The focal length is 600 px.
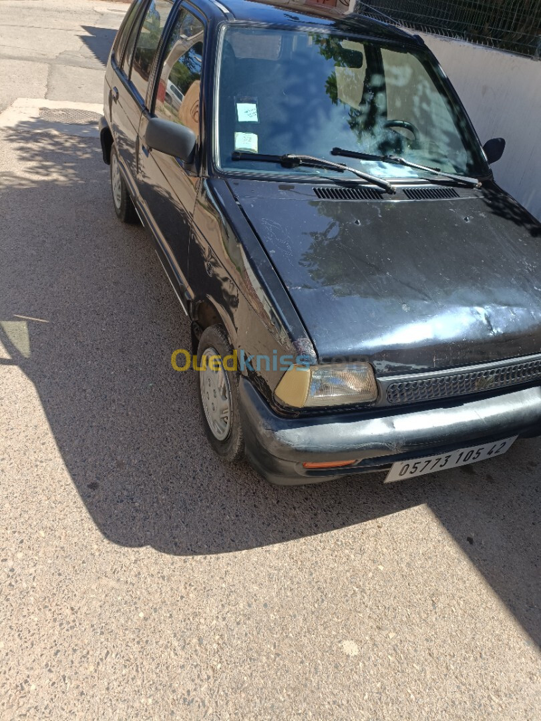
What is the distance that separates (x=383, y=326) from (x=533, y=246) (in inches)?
47.4

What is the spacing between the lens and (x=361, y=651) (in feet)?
7.85

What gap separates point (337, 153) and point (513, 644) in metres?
2.45

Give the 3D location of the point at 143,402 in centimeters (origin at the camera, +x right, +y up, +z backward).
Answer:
(-73, -24, -348)

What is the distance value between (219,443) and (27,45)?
12376 millimetres

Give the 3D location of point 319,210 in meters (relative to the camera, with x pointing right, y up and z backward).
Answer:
(0.23, 0.72, -2.88)

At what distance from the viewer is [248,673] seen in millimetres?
2256

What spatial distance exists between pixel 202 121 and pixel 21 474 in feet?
6.41

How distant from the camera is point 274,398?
7.83 feet

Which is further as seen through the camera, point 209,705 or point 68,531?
point 68,531

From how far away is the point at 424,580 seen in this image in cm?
270

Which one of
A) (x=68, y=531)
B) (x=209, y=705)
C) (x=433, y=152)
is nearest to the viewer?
(x=209, y=705)

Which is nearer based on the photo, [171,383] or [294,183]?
[294,183]

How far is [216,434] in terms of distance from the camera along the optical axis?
122 inches

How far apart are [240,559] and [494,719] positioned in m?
1.15

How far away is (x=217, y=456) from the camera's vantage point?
3166 millimetres

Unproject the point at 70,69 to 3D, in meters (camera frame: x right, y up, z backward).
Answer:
(-3.66, 5.33, -11.02)

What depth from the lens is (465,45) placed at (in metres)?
6.19

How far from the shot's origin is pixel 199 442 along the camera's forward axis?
325cm

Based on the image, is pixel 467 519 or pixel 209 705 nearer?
pixel 209 705

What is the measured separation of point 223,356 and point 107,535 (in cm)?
95

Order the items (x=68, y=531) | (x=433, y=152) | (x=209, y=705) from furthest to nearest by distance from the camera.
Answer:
(x=433, y=152) → (x=68, y=531) → (x=209, y=705)

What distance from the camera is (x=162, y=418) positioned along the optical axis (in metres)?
3.37
